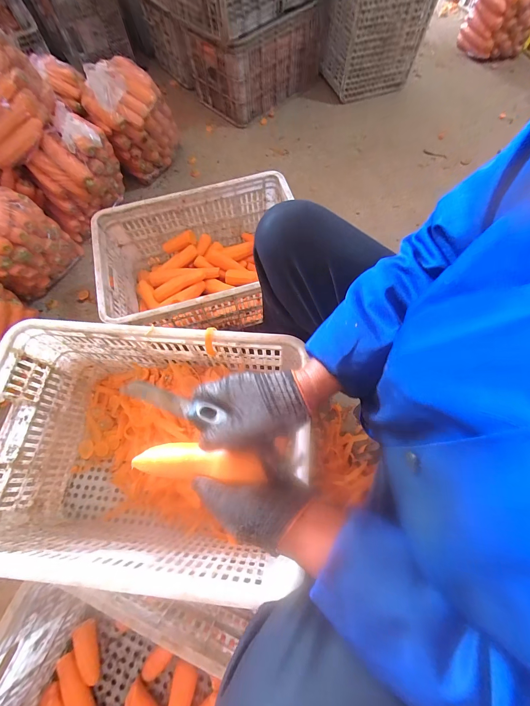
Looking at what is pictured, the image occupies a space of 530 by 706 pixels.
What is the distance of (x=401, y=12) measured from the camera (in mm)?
1159

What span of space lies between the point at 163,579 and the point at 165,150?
141.7cm

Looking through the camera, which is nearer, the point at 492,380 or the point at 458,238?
the point at 492,380

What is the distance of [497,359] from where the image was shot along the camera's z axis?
17.8 centimetres

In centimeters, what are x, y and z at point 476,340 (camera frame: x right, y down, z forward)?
(13.8, -0.8, 18.9)

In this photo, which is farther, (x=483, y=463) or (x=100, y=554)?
(x=100, y=554)

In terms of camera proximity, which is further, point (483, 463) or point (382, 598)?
point (382, 598)

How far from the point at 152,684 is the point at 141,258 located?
1.084 metres

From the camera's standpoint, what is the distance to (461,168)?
1.134 m

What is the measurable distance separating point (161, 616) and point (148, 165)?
1.416 metres

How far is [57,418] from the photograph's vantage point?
2.344 feet

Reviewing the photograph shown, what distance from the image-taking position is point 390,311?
0.315 meters

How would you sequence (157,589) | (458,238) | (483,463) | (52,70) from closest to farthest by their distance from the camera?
(483,463) < (458,238) < (157,589) < (52,70)

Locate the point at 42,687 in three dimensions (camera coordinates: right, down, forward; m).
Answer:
(-0.460, 0.691, 0.599)

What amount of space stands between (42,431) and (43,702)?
1.789ft

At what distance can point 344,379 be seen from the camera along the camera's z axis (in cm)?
31.2

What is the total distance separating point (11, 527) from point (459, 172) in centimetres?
174.0

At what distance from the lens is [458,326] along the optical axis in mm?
202

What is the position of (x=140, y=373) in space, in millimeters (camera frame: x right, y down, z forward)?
(-324, 53, 757)

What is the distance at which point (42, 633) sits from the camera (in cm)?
53.9

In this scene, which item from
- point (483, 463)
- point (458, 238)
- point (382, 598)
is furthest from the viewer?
point (458, 238)

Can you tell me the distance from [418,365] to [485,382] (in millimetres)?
52

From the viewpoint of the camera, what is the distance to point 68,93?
3.423 feet
